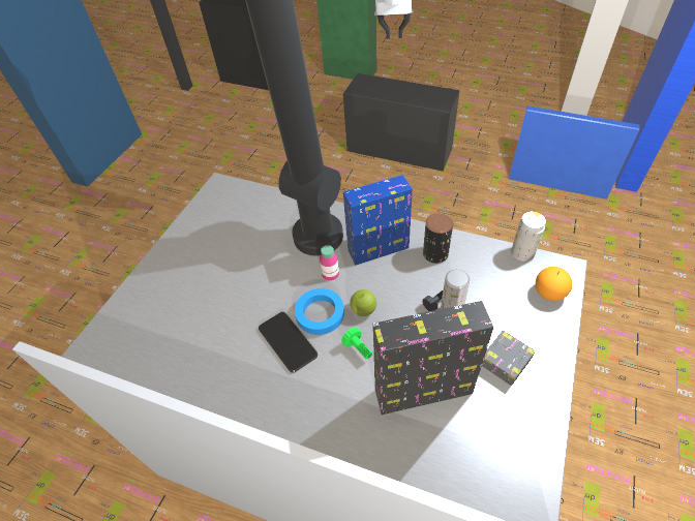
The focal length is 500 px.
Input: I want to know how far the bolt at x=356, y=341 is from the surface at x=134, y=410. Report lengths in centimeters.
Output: I get 48.7 centimetres.
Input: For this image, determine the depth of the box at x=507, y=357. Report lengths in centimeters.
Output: 104.5 centimetres, roughly.
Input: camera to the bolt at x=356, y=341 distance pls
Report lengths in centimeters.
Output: 109.6 centimetres, roughly.
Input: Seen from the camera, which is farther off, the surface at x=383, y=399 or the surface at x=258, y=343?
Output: My answer is the surface at x=258, y=343.
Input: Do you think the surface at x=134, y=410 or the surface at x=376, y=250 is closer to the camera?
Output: That would be the surface at x=134, y=410.
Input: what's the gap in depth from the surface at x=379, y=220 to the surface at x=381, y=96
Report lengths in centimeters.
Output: Approximately 124.4 centimetres.
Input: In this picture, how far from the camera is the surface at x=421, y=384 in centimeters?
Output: Looks like 94.6 centimetres.
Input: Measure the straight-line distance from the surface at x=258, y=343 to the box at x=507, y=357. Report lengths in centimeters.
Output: About 55.3 centimetres.
